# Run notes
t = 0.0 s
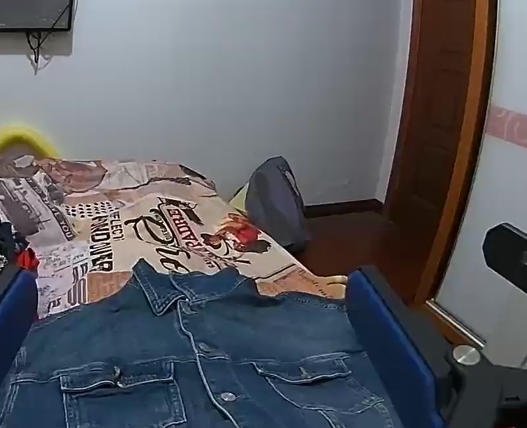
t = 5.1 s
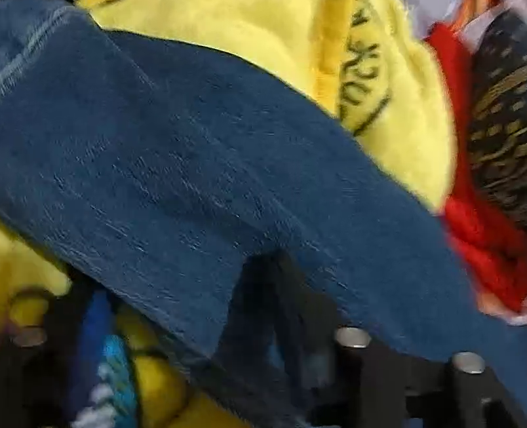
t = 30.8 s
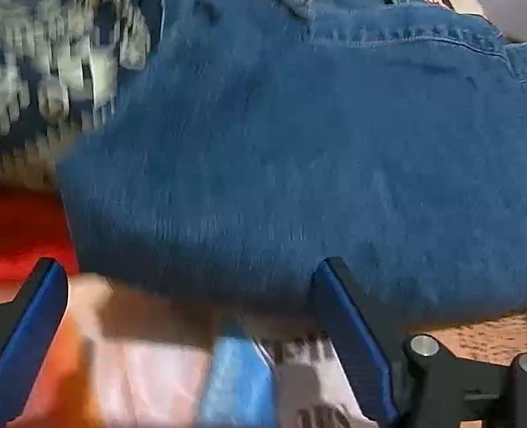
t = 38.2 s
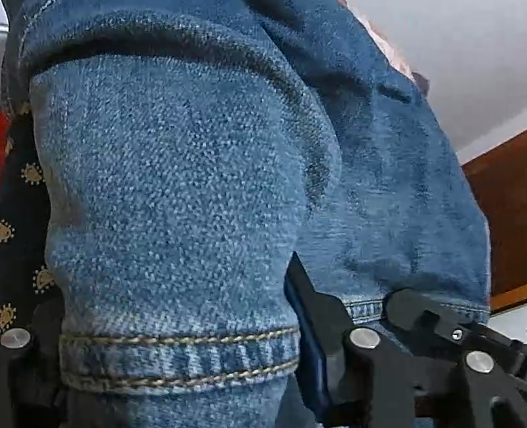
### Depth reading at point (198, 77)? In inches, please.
3.8 inches

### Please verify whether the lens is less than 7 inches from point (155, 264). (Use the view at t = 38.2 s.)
yes

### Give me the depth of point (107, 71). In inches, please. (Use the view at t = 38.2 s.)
3.5 inches

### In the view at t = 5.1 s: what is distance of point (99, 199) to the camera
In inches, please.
4.1 inches

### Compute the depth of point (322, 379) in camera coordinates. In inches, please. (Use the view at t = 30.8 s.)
5.5 inches

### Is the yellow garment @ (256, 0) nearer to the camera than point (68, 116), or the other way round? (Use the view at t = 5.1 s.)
point (68, 116)

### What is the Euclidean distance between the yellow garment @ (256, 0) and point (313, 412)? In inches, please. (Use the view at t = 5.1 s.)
6.8 inches

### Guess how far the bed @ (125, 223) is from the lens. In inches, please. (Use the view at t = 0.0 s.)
33.1 inches

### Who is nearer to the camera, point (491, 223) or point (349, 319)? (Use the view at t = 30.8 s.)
point (349, 319)

